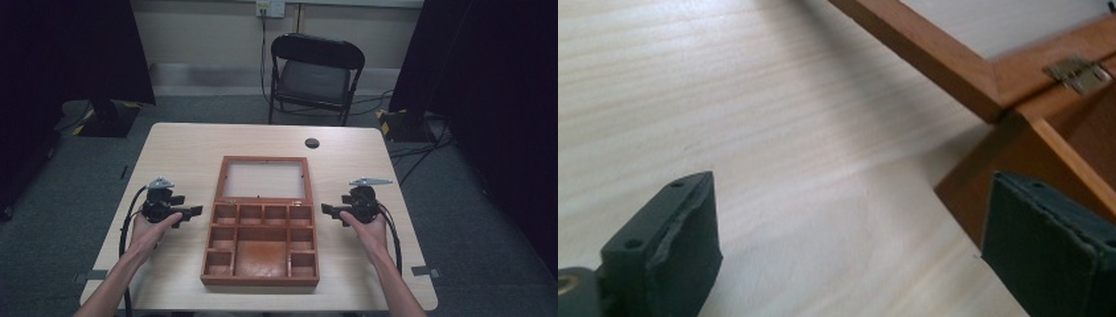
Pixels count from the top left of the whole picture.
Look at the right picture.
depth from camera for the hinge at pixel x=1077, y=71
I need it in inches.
The depth is 6 inches.

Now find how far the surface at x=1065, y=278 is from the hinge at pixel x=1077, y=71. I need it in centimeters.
Somewhere around 10 centimeters.

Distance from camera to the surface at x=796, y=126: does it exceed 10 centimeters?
Yes

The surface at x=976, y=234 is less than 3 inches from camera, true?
No

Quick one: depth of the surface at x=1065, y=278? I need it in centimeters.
Looks like 7 centimeters.

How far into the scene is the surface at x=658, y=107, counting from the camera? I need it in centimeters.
Depth: 14 centimeters.

